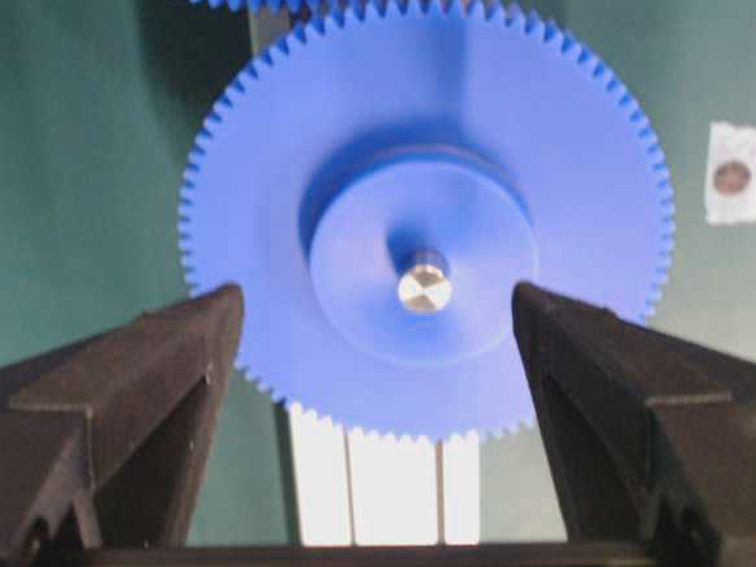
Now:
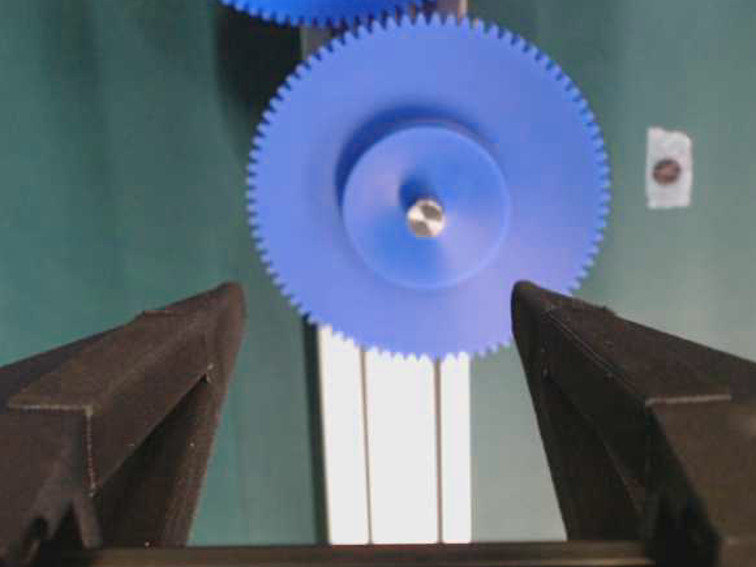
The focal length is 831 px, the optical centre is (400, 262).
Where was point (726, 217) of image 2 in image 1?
out of view
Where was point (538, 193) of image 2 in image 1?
[577, 239]
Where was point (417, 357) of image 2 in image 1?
[414, 438]
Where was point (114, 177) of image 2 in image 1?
[20, 199]
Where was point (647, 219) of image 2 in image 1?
[708, 238]
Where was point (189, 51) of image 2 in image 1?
[104, 34]
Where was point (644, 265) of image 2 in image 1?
[699, 294]
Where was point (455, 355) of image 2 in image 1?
[462, 434]
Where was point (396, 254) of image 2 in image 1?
[385, 327]
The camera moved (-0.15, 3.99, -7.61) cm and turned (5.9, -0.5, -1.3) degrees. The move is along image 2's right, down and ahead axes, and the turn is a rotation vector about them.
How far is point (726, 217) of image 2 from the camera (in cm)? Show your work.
Same point in image 1: out of view, so can't triangulate
Estimated depth ≈ 34.2 cm
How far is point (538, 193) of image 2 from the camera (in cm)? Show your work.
Same point in image 1: (577, 239)
Lens distortion: small
With the camera's turn undone = (577, 239) rotated by (-5.9, 0.5, 1.3) degrees = (585, 329)
Disparity in y = 329 - 193 = 136 px
Pixels from centre = 329 - 262 = 67 px
Depth = (focal length × move down - pixels from centre × move ahead) / disparity = (831 × 3.99 - 67 × (-7.61)) / 136 = (3315.69 - (-509.87)) / 136 = 3825.56 / 136 = 28.1 cm
